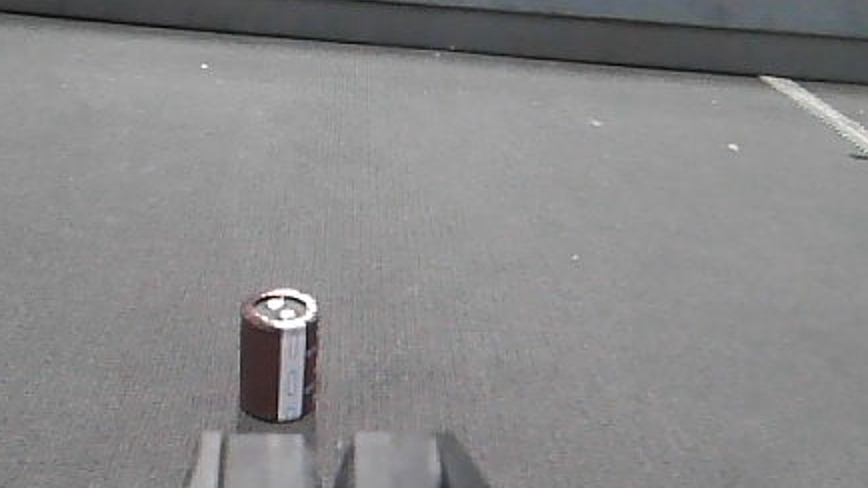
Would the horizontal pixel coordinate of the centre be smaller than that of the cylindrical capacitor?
No

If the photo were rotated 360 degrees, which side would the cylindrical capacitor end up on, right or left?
Left

